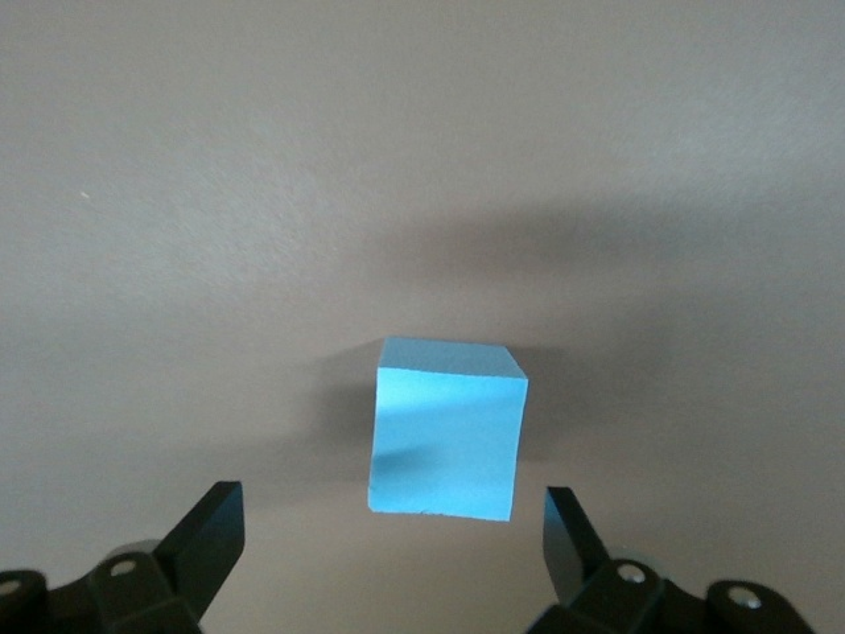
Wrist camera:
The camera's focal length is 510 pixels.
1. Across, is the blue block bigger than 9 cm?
No.
